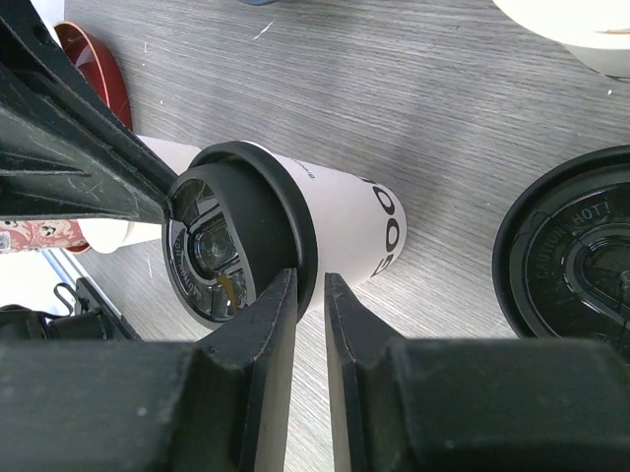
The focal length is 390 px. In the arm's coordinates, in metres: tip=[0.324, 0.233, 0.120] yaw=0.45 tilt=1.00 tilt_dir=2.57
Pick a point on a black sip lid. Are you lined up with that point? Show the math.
Black sip lid: at (561, 260)
Going straight down, the gripper lands at: (309, 281)
Gap right in the picture ≈ 0.077 m
Gap up in the picture ≈ 0.010 m
Picture right, in the arm's axes = (cos(yaw), sin(yaw)) = (cos(0.45), sin(0.45)) = (0.900, 0.435)
Picture up, in the arm's axes = (-sin(yaw), cos(yaw)) = (-0.435, 0.900)
Move = gap right × picture right + gap up × picture up = 0.077 × (0.900, 0.435) + 0.010 × (-0.435, 0.900) = (0.065, 0.042) m
Goal = tip + move = (0.324, 0.233) + (0.065, 0.042) = (0.389, 0.275) m
Distance to move = √(0.065² + 0.042²) = 0.077 m
Lined up (within 0.02 m)? 0.077 ≥ 0.02, so no
